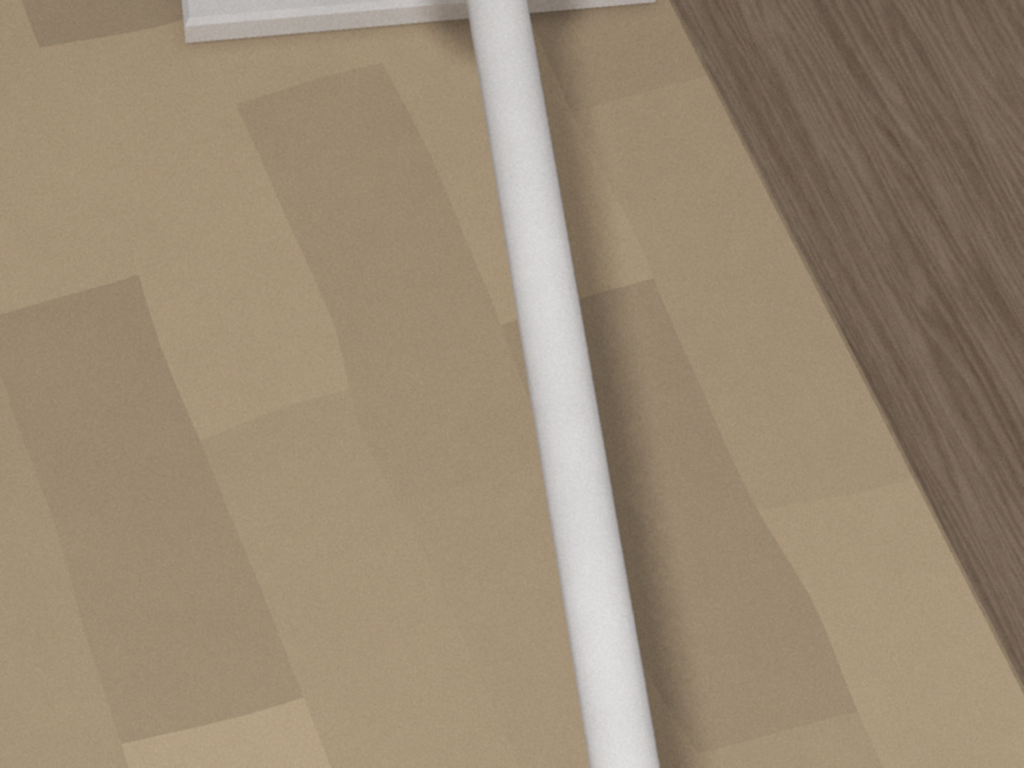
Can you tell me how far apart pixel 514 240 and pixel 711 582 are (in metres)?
0.25

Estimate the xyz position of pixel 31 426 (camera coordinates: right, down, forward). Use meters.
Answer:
(-0.151, 0.013, 1.342)

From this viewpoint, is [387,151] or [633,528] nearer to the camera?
[633,528]

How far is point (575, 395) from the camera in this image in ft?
3.44

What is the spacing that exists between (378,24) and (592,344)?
0.15 m

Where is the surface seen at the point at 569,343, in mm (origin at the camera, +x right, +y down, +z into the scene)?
(14, -10, 1059)

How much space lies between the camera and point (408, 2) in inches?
56.75

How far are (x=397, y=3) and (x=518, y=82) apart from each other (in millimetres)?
335

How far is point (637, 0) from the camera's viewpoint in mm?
1453

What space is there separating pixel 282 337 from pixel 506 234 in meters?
0.29

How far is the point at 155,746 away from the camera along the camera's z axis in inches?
49.88

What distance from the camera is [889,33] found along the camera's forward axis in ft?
7.72

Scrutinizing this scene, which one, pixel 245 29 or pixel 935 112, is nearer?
pixel 245 29

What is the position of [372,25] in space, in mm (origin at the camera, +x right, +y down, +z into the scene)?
(-47, -121, 1447)

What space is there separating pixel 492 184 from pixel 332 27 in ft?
0.28

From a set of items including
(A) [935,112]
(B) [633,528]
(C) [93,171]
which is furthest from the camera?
(A) [935,112]

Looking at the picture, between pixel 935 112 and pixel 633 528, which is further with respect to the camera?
pixel 935 112

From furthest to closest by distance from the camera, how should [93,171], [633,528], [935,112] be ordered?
[935,112] → [93,171] → [633,528]

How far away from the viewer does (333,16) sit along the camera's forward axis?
144.1 cm

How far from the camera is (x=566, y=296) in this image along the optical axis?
42.10 inches

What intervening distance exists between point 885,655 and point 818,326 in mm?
129

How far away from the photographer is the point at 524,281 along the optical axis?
1.07 metres

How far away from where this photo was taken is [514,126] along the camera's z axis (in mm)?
1103
